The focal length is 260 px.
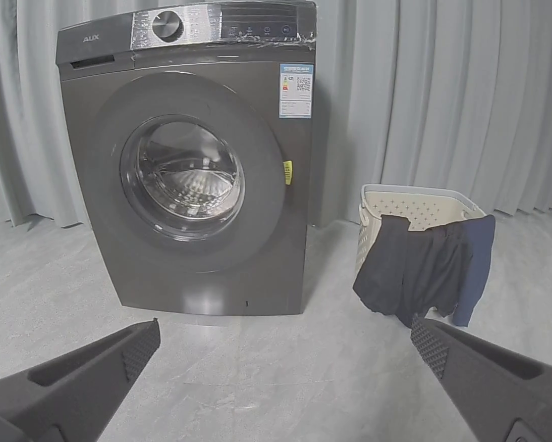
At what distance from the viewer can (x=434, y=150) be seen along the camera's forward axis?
1.134 metres

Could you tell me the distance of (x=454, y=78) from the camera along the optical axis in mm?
940

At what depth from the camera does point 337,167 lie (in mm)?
1159

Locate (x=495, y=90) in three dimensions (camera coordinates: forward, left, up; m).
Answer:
(1.022, -1.174, 0.660)

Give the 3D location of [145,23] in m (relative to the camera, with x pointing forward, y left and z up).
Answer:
(0.407, 0.268, 0.391)

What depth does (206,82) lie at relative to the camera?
17.75 inches

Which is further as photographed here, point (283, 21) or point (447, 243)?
point (447, 243)

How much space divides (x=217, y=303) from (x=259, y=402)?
30.6cm

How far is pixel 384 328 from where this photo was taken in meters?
0.768

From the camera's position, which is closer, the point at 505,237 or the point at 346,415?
the point at 346,415

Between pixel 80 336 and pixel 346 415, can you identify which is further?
pixel 80 336

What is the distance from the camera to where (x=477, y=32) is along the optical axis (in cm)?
85.5

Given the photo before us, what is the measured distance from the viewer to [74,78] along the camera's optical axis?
17.80 inches

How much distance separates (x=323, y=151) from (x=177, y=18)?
0.800m

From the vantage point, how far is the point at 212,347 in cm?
71.6

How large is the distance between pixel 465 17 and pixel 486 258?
104.5 centimetres

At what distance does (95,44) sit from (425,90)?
1201mm

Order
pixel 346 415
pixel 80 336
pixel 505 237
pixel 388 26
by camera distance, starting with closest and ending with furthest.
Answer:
pixel 346 415
pixel 80 336
pixel 388 26
pixel 505 237

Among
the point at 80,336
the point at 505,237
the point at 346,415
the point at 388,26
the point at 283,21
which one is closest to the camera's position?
the point at 283,21

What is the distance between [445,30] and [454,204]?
807 millimetres

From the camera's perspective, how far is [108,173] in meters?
0.558

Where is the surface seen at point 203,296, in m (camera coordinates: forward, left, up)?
(0.760, 0.216, -0.227)

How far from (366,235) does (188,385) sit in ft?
2.110
